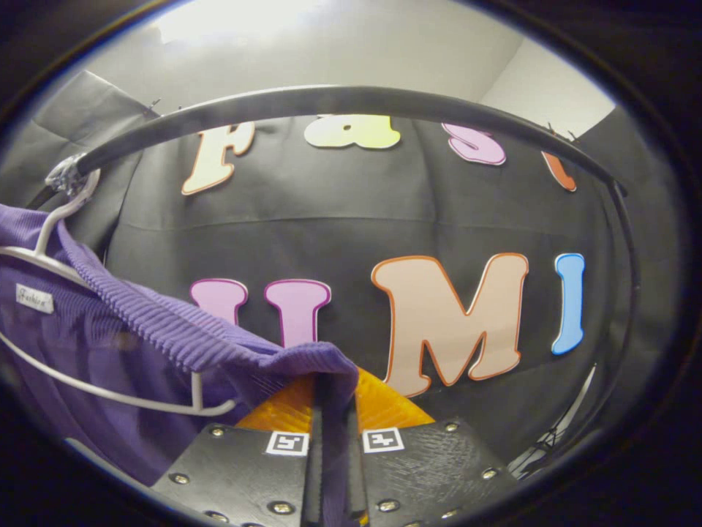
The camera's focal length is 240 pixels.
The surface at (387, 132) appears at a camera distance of 53 centimetres.
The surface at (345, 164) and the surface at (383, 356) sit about 46 centimetres from each other.
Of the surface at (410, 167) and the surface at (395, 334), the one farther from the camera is the surface at (410, 167).
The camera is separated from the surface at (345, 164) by 49 centimetres.
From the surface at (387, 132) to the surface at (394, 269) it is 43 centimetres.
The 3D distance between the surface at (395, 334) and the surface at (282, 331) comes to 20 centimetres.
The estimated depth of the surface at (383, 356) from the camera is 38 centimetres.
